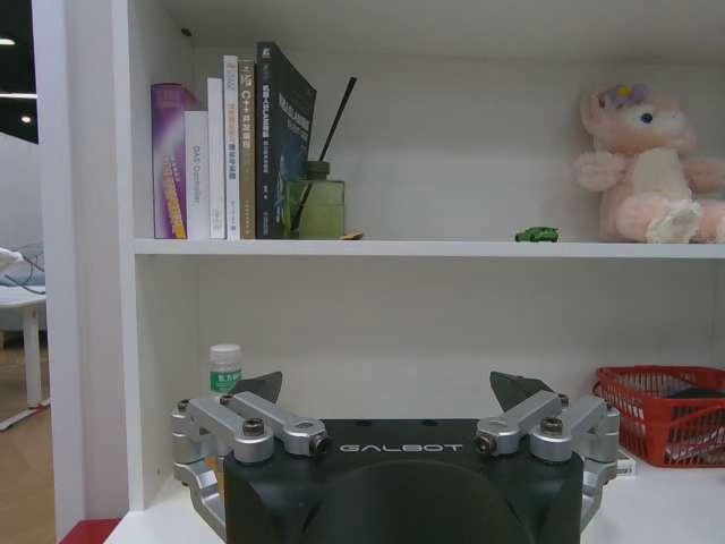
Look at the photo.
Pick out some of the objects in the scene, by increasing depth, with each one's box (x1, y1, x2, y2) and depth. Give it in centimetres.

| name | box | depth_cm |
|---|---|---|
| white book | [223, 56, 241, 240] | 53.4 |
| brown book | [239, 60, 256, 239] | 57.9 |
| purple box | [151, 83, 195, 239] | 58.0 |
| white pill bottle | [210, 343, 242, 394] | 58.0 |
| white book | [185, 111, 211, 240] | 58.3 |
| white table | [106, 459, 725, 544] | 58.5 |
| white book | [207, 78, 227, 239] | 58.5 |
| black book | [256, 42, 316, 239] | 63.5 |
| green glass diffuser bottle | [284, 161, 344, 239] | 66.2 |
| red plastic basket | [595, 366, 725, 468] | 66.6 |
| pink plush toy | [575, 85, 725, 244] | 70.4 |
| white table | [0, 287, 50, 432] | 270.4 |

